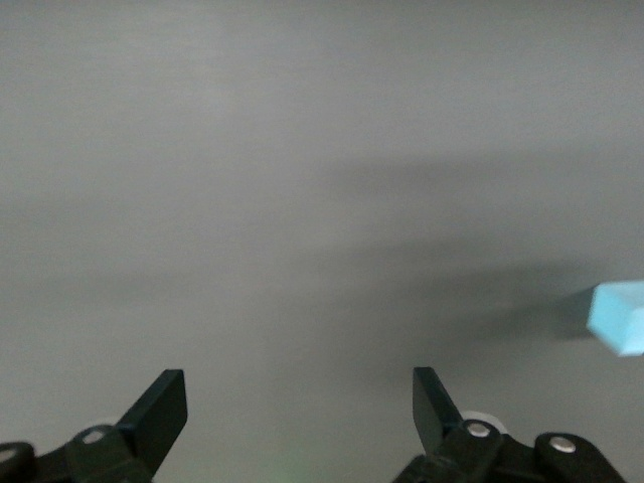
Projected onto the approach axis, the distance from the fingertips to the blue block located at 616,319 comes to 10.7 in.
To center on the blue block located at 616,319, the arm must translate right.
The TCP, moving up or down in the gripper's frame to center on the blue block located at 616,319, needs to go 1.8 in down.
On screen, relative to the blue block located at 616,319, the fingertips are lower.
